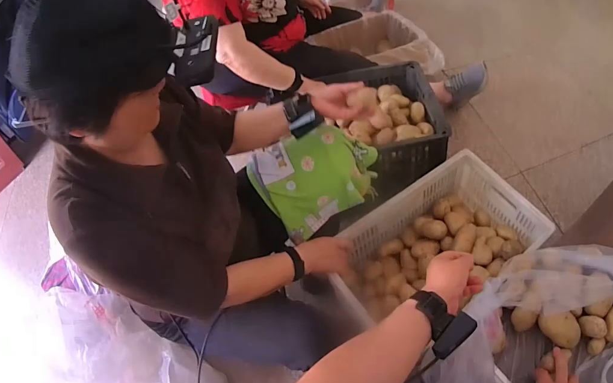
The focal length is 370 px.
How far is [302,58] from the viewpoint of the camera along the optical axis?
1.211 meters

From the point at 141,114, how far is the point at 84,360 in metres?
0.688

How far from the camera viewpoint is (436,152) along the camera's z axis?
96.6cm

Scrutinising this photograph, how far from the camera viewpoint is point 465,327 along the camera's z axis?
45.6 cm

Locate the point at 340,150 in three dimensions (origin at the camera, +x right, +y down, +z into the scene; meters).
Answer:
(0.072, -0.089, 0.800)

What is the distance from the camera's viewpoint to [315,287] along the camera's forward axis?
105.0 centimetres

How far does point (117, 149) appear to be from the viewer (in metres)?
0.446

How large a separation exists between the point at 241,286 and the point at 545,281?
1.903ft

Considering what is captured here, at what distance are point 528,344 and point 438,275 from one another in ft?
0.999

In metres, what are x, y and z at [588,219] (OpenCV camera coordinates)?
(0.747, 0.085, 0.780)

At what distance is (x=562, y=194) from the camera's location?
3.496ft

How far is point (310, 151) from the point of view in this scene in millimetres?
808

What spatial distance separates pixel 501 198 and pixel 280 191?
54.9 cm

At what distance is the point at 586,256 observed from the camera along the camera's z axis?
2.010ft

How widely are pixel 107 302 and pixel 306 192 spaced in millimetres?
607

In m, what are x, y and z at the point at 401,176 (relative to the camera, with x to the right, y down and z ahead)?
(0.258, -0.040, 0.989)

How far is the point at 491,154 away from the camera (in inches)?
47.02

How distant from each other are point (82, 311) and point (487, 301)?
3.085ft
